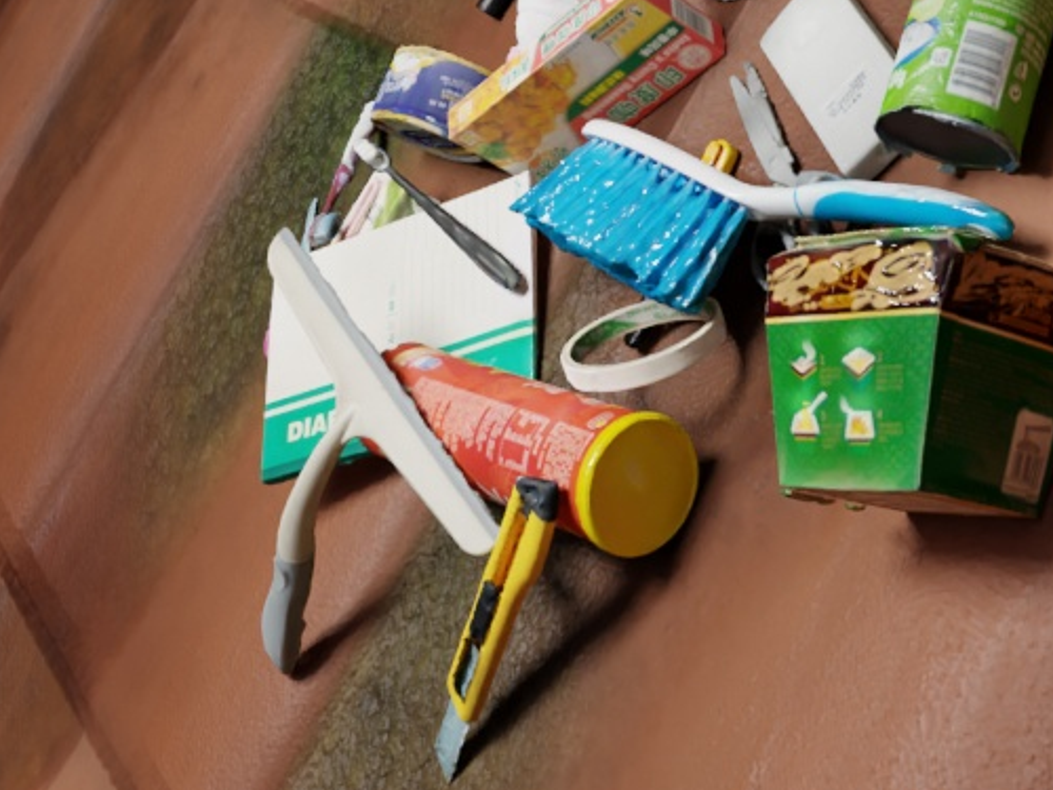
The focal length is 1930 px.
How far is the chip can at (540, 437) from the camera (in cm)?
101.0
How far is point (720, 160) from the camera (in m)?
1.035
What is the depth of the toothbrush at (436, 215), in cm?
116.9
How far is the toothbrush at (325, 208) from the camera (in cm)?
130.2
